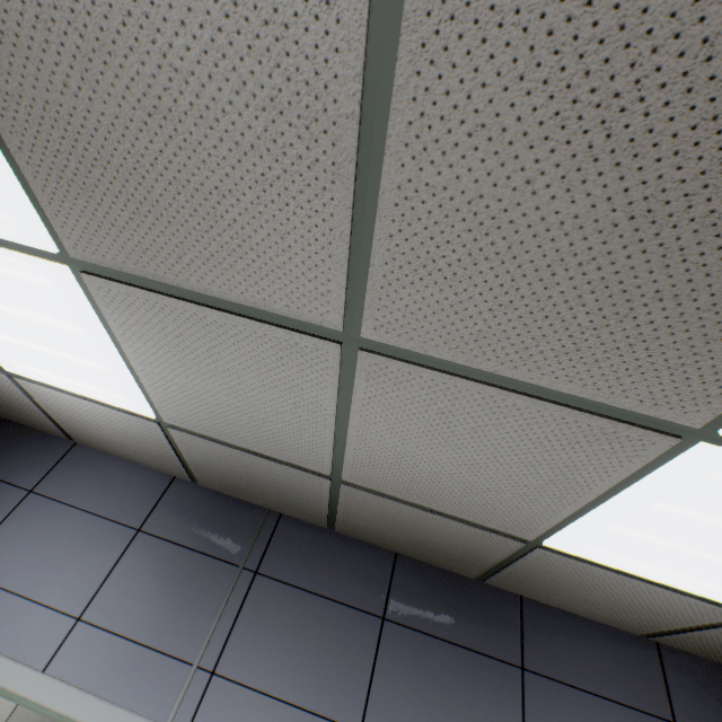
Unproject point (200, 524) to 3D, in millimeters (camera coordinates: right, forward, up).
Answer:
(-1058, 2377, -1073)

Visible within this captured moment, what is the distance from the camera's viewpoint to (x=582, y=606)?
6.95ft

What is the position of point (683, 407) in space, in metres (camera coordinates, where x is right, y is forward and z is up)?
(0.83, 0.93, -0.12)

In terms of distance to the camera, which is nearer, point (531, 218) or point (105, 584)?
point (531, 218)

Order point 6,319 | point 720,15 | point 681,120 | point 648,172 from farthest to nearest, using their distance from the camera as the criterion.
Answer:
point 6,319
point 648,172
point 681,120
point 720,15

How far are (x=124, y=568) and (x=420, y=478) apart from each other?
1.93 meters

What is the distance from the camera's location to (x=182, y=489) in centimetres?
252

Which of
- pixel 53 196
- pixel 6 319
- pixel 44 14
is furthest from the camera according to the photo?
pixel 6 319

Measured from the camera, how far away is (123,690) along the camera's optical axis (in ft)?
5.99

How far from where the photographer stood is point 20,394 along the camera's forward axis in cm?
227

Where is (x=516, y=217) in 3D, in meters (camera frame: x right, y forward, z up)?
(0.31, 0.72, 0.29)

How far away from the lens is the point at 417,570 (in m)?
2.32

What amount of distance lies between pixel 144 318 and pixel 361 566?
193 centimetres

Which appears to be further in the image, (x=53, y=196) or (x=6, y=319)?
(x=6, y=319)

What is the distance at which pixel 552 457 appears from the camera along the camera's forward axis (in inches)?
48.2

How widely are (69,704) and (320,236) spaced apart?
2549mm

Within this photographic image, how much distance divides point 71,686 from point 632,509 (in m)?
2.71

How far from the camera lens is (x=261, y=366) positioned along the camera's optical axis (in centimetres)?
133

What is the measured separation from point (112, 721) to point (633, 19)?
299 cm

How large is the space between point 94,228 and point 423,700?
260cm

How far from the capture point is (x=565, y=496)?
4.49ft

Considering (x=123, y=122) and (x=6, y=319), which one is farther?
(x=6, y=319)

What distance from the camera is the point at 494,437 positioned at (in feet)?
4.05
